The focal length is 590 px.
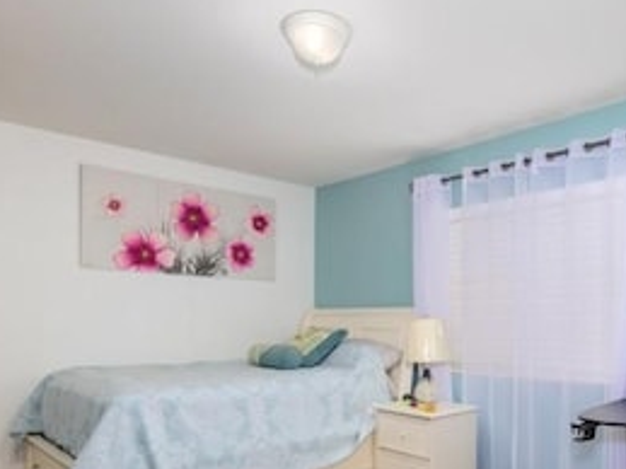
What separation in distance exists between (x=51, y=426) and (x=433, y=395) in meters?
2.16

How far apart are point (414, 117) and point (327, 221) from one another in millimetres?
1686

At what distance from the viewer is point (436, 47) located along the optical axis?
101 inches

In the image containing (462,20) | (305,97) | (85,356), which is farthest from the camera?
(85,356)

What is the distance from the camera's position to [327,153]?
4113mm

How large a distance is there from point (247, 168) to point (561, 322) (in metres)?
2.55

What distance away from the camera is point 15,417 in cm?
358

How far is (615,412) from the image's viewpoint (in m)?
2.29

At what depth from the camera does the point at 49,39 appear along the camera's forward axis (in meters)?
2.77

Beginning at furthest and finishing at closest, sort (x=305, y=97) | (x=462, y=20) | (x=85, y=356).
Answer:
1. (x=85, y=356)
2. (x=305, y=97)
3. (x=462, y=20)

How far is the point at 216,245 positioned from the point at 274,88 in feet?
5.51

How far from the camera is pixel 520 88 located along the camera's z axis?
2.91 meters

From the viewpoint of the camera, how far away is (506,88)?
2922 millimetres

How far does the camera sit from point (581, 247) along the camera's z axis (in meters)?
2.96

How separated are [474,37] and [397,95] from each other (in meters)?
0.67

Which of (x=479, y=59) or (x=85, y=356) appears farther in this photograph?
(x=85, y=356)

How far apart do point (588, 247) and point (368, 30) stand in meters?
1.55

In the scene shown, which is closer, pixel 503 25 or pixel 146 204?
pixel 503 25

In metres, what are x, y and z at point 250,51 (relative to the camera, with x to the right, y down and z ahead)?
(-0.22, -0.74, 2.74)

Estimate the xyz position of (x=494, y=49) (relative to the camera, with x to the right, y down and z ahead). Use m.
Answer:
(0.80, -0.76, 2.55)

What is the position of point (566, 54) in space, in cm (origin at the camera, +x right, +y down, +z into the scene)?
(112, -76, 254)

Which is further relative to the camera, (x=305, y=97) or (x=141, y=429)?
(x=305, y=97)

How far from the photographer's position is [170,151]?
423 cm
